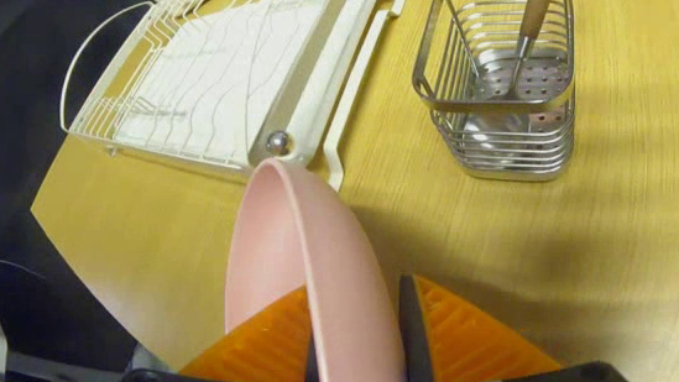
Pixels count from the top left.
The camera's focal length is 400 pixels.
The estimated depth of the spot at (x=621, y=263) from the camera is 0.18 metres.
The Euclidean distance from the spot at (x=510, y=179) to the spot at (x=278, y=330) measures 0.18 metres.
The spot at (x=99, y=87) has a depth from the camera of 0.48 metres.
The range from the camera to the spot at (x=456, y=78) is 0.23 metres.
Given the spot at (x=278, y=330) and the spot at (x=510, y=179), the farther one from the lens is the spot at (x=510, y=179).
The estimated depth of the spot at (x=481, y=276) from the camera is 0.22 metres.
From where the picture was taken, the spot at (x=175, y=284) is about 0.34 metres away.
